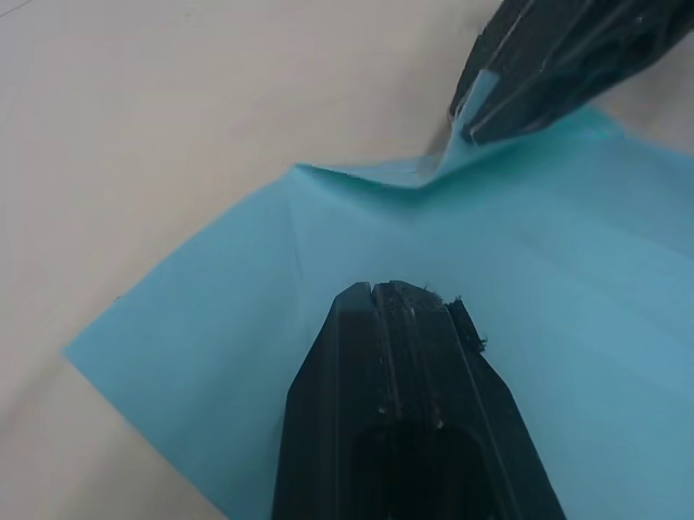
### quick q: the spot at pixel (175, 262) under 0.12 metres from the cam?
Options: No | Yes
Yes

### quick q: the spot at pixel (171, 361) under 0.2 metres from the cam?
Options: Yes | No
Yes

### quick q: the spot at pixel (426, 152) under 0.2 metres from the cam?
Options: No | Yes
Yes

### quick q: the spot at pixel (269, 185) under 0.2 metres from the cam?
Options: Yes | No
Yes

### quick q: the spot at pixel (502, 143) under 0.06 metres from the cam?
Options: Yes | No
No

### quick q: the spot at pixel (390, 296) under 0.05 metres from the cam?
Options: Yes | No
No

